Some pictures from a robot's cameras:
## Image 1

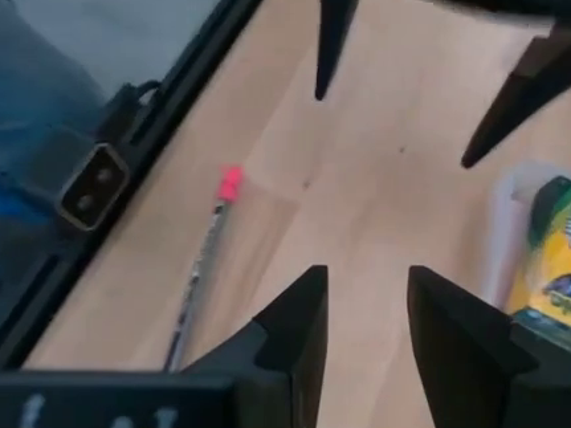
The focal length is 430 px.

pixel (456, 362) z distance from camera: 0.073 m
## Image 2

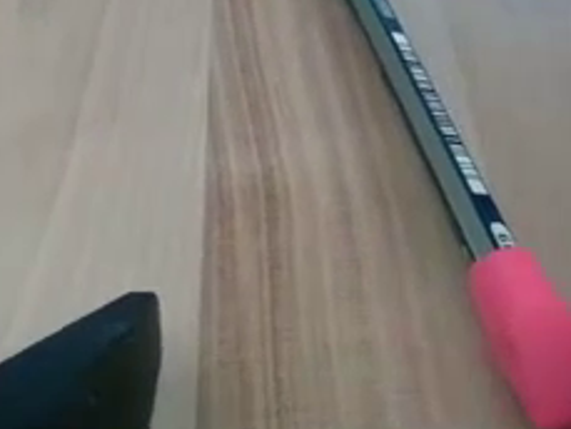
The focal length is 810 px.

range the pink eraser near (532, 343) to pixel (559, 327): 0.004 m
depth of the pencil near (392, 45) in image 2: 0.147 m
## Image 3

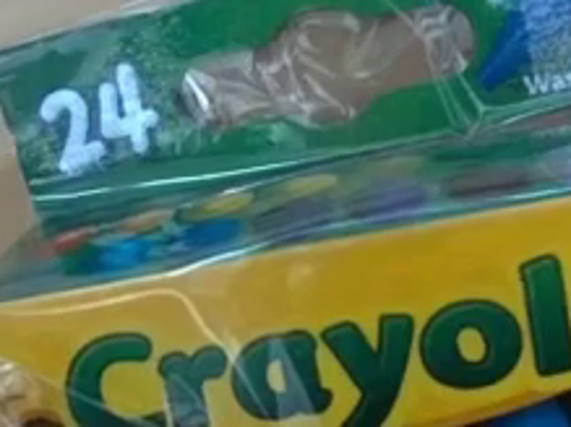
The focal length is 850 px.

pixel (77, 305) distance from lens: 0.070 m
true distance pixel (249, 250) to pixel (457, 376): 0.020 m
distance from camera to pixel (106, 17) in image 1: 0.330 m
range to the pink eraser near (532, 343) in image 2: 0.106 m
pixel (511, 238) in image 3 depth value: 0.065 m
